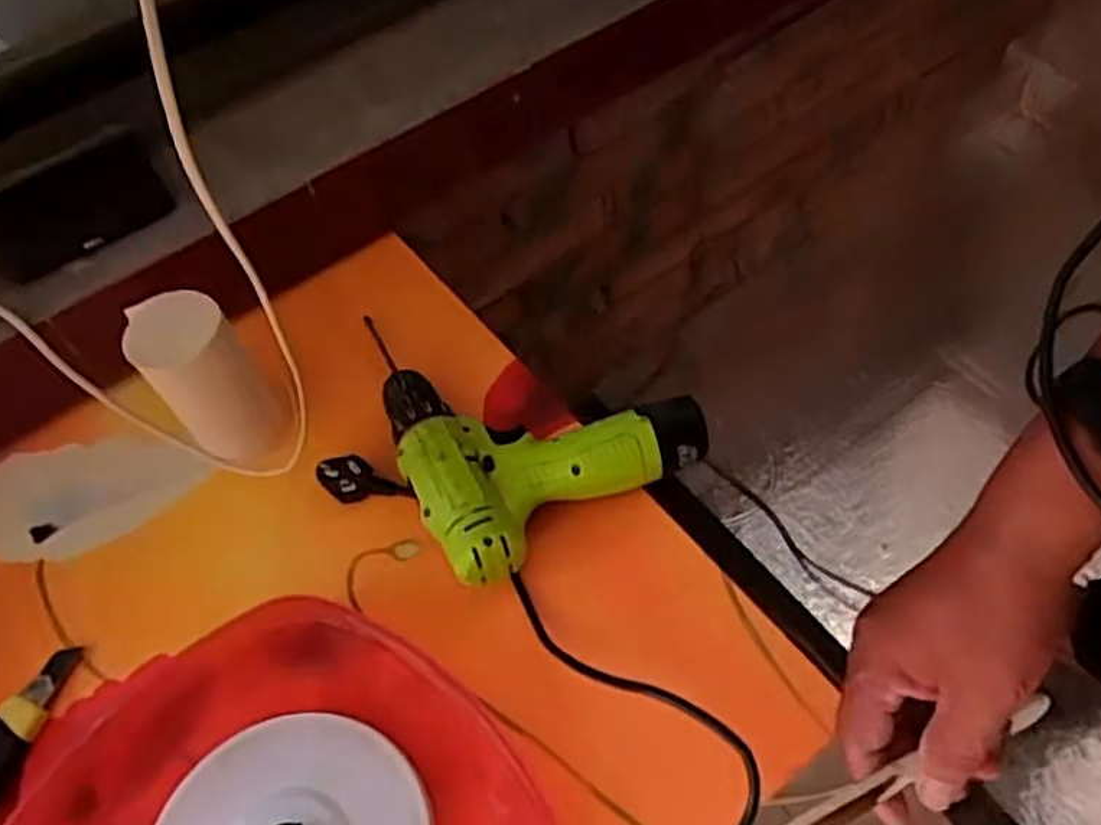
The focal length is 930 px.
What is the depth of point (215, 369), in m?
0.590
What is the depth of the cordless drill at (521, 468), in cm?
64.5
